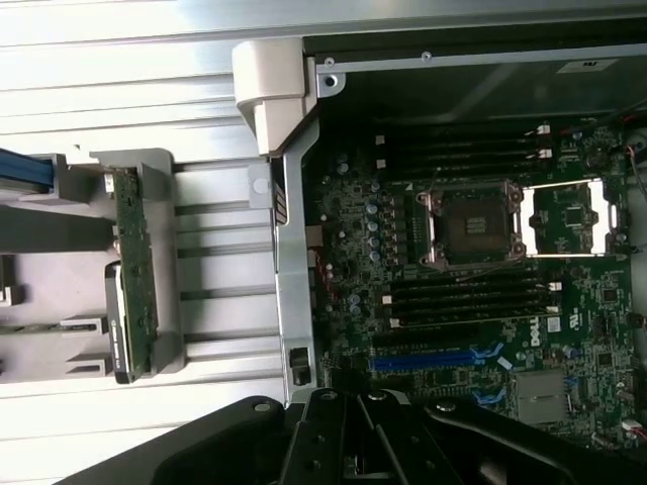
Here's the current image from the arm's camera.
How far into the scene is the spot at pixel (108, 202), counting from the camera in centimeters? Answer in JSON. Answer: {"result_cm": 36.3}
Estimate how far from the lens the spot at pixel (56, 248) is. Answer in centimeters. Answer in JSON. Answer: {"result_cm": 28.6}
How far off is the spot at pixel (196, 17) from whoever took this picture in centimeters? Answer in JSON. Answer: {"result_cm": 36.4}
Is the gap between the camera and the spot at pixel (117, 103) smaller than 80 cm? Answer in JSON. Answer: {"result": true}
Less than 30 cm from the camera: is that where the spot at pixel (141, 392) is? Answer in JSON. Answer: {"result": false}
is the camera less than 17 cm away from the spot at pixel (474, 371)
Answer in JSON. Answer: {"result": false}
